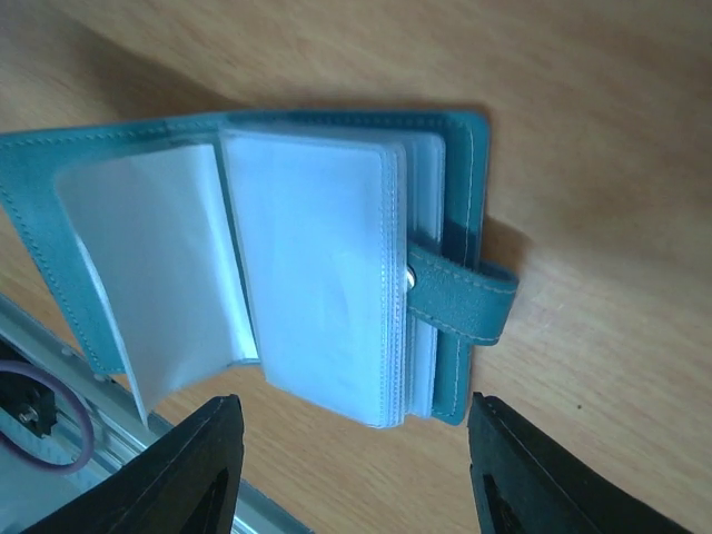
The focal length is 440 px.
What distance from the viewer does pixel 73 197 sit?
123 mm

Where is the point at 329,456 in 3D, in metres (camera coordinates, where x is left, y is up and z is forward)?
(0.011, -0.089, 0.200)

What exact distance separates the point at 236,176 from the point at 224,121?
0.069 feet

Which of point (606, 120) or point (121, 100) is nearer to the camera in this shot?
point (606, 120)

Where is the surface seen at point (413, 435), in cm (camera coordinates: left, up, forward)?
(-2.4, -6.7, 17.1)

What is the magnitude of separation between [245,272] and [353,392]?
53mm

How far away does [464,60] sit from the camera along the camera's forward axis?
0.106 metres

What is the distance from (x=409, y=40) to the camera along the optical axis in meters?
0.109

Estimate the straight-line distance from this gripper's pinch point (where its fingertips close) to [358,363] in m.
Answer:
0.041

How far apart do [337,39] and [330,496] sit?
0.658 feet

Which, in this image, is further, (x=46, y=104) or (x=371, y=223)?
(x=46, y=104)

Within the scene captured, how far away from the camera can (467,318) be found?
0.118 metres

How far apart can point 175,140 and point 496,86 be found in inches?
3.83

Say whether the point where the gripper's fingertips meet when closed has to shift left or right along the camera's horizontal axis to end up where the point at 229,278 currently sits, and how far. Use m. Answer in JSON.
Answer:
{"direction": "left", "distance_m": 0.045}

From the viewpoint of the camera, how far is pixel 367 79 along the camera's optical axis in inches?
4.65

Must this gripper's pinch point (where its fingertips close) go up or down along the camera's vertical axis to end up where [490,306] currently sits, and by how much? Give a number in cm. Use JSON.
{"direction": "up", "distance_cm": 2.3}

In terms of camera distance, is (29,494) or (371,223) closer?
(371,223)

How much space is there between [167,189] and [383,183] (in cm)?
7.3

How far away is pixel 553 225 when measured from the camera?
0.374ft

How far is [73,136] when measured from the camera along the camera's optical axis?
13.2 cm

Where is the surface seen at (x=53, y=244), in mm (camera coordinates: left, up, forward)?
(102, 7, 147)

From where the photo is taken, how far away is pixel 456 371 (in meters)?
0.138

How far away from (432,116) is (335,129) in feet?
0.087

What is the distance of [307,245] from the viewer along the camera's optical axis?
12.5 centimetres

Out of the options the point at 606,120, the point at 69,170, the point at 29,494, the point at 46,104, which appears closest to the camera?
the point at 606,120

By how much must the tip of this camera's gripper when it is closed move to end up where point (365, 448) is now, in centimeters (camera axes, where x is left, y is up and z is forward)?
(-0.5, -4.5, 9.2)

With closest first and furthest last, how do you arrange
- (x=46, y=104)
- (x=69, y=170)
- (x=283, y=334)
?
(x=69, y=170) < (x=283, y=334) < (x=46, y=104)
